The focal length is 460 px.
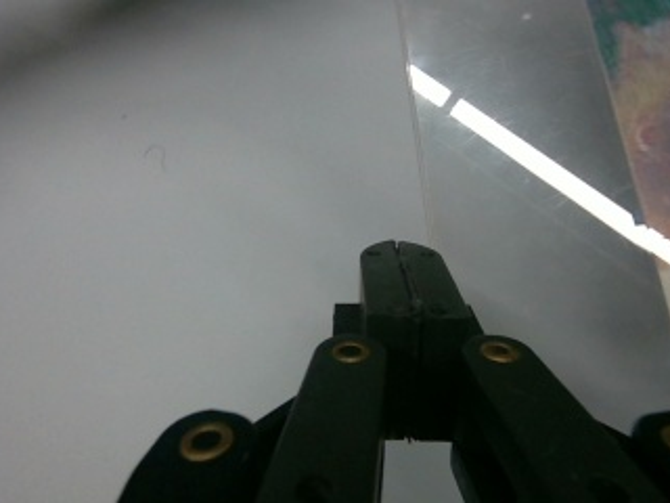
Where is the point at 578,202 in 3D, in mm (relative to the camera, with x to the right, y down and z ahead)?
(80, -16, 144)

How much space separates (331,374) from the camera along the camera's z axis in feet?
0.217

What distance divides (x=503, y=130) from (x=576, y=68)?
0.132 feet

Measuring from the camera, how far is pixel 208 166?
0.173m

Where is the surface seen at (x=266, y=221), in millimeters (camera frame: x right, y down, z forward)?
(-23, -10, 157)

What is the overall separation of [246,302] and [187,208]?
4.5 cm

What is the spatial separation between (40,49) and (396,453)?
0.243 metres

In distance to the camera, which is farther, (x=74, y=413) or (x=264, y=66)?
(x=264, y=66)

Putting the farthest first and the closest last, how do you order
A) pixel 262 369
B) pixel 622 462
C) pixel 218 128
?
1. pixel 218 128
2. pixel 262 369
3. pixel 622 462

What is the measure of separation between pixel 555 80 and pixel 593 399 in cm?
11.6

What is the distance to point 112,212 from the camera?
0.169 meters

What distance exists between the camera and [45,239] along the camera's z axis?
6.57 inches

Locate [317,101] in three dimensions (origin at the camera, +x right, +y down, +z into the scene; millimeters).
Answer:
(-7, -60, 181)

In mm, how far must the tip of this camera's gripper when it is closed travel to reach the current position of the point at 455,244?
41

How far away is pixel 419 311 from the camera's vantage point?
0.254 ft

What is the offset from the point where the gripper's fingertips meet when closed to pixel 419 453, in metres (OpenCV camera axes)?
(0.006, 0.042, -0.004)

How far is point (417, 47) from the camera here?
0.622 ft

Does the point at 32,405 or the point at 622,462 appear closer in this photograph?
the point at 622,462

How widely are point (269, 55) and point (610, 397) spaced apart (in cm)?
18.0

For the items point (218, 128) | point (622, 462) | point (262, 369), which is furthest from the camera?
point (218, 128)

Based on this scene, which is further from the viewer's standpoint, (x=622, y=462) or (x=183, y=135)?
(x=183, y=135)

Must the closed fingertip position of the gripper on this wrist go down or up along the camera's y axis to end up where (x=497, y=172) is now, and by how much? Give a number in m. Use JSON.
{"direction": "up", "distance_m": 0.034}

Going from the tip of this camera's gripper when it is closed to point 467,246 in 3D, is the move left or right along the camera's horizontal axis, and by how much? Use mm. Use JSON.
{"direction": "right", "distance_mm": 28}

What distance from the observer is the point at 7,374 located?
0.144m

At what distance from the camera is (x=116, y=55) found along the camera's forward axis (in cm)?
21.4

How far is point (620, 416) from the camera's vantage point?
0.362 feet

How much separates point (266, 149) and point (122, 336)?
8.1 cm
